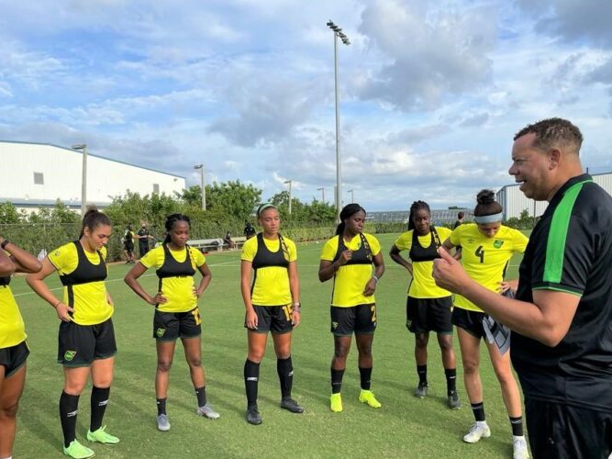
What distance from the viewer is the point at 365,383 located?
5451 millimetres

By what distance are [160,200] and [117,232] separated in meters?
7.39

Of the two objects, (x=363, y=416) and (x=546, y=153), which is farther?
(x=363, y=416)

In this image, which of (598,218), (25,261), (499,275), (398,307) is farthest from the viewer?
(398,307)

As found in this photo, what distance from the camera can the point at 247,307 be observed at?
5.18 meters

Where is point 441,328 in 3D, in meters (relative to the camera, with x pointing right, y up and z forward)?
(1.54, -1.12, 5.40)

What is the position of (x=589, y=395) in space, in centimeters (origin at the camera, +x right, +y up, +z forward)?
(115, -67, 192)

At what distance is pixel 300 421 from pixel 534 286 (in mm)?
3635

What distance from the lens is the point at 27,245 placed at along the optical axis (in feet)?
73.1

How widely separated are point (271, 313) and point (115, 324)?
5.65 metres

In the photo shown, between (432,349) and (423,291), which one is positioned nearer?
(423,291)

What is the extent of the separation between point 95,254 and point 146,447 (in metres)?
1.87

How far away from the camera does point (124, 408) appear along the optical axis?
546 cm

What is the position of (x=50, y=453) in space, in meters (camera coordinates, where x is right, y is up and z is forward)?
(-2.30, -2.02, 4.39)

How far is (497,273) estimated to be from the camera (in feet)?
15.6

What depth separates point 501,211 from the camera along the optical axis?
469cm

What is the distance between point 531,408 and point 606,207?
36.1 inches

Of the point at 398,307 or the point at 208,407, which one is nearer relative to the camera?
the point at 208,407

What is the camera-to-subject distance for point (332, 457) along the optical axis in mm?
4136

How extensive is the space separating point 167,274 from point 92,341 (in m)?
1.07

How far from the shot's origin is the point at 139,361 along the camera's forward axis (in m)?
7.23

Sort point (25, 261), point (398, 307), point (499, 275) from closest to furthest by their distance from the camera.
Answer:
point (25, 261)
point (499, 275)
point (398, 307)

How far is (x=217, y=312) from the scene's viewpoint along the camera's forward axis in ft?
35.5
